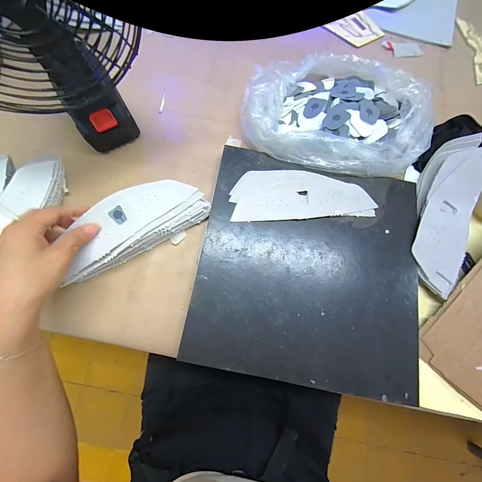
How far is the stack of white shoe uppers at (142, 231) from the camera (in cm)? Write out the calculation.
Edge pixels: (63, 280), (210, 208)
Actual span ≈ 22.0 cm
Span in pixels = √((210 - 63)² + (280 - 208)²) = 164 px
Focal length ≈ 220 px
Distance from the camera = focal length × actual span / span in pixels = 220 × 22.0 / 164 = 29.5 cm
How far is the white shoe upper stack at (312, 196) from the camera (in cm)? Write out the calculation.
Edge pixels: (228, 201), (370, 196)
Actual span ≈ 20.6 cm
Span in pixels = √((370 - 228)² + (201 - 196)²) = 142 px
Distance from the camera = focal length × actual span / span in pixels = 220 × 20.6 / 142 = 31.9 cm
